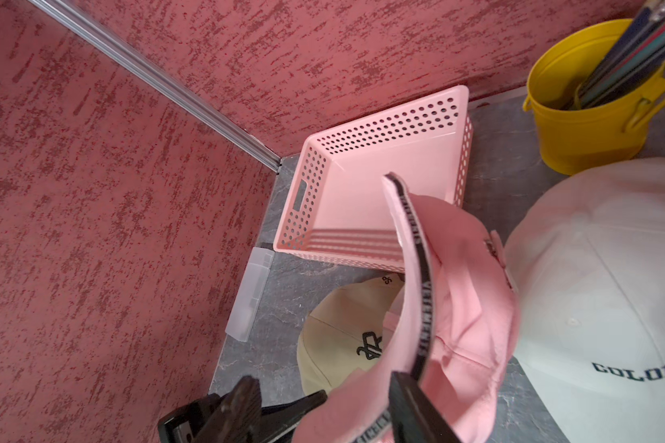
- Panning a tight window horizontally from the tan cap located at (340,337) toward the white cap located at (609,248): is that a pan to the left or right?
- Right
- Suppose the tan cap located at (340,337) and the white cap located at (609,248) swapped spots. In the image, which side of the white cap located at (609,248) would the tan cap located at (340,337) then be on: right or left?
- Right
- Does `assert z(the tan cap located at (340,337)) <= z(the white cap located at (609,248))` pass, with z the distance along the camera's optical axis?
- No
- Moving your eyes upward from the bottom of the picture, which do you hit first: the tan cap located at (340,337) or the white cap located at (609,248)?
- The tan cap
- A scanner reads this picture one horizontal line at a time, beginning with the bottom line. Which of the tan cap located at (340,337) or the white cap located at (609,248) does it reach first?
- The tan cap
